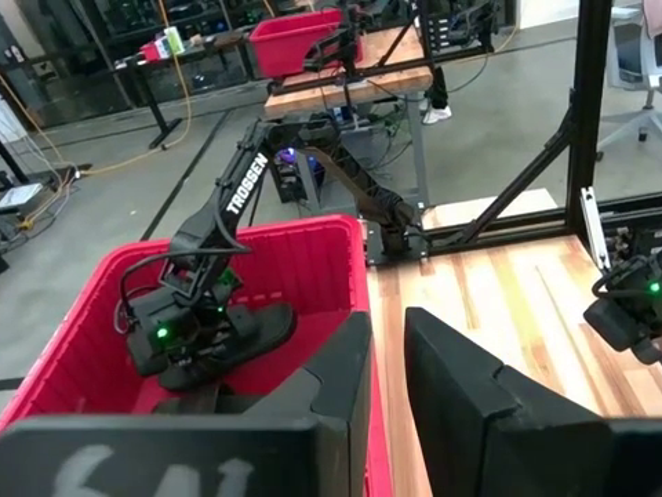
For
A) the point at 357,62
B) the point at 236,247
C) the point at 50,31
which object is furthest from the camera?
the point at 50,31

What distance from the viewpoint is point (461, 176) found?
9.216 feet

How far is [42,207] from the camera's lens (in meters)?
3.760

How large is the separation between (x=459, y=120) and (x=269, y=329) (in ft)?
10.390

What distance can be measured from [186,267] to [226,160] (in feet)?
10.952

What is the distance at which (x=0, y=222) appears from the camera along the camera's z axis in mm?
3403

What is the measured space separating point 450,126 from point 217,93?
9.636 feet

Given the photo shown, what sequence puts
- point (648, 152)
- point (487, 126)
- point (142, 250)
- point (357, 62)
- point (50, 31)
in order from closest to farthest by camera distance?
point (142, 250) → point (357, 62) → point (648, 152) → point (487, 126) → point (50, 31)

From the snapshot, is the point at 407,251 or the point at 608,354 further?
the point at 407,251

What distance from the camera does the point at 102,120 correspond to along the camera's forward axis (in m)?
5.369

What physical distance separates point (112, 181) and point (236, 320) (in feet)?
12.303

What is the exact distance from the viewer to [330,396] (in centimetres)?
6.4

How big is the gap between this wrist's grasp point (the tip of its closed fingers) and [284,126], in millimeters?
561

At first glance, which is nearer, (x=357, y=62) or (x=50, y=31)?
(x=357, y=62)

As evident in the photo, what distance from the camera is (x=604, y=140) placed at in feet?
8.721

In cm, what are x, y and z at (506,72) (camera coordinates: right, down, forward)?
(164.7, -164.7, 410.7)

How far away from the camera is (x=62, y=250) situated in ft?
10.382

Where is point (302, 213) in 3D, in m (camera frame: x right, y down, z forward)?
(-0.174, -0.220, 2.807)

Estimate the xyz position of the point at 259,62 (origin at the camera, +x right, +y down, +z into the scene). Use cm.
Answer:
(-35.6, -93.5, 226.8)

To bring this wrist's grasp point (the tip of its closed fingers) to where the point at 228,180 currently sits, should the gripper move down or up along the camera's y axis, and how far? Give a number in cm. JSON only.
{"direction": "up", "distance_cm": 11.2}

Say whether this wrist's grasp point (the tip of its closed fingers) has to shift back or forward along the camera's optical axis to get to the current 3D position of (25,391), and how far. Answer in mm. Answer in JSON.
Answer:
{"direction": "forward", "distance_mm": 446}

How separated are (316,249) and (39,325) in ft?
7.906

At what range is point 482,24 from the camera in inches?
74.96

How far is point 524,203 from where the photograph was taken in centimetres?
98.3

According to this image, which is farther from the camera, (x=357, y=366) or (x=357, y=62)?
(x=357, y=62)

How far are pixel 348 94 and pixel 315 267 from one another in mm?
1405

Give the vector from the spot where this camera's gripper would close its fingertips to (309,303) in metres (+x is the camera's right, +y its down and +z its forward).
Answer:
(-0.054, 0.082, 0.728)
